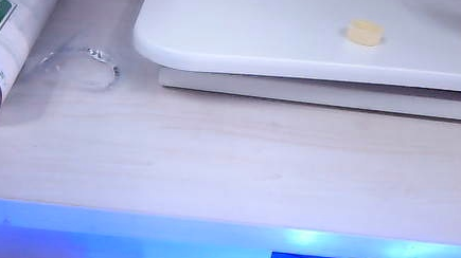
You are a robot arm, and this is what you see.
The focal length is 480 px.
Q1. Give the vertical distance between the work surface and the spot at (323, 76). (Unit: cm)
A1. 4.3

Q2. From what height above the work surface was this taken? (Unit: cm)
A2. 23.7

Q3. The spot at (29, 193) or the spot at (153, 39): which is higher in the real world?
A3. spot at (153, 39)

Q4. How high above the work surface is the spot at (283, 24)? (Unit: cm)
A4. 5.7

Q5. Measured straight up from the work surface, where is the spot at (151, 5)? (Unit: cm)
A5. 5.7

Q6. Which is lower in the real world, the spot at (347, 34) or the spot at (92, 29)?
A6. spot at (92, 29)

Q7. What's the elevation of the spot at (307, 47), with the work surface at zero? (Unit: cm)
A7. 5.7

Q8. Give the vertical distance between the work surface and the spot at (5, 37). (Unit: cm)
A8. 5.6

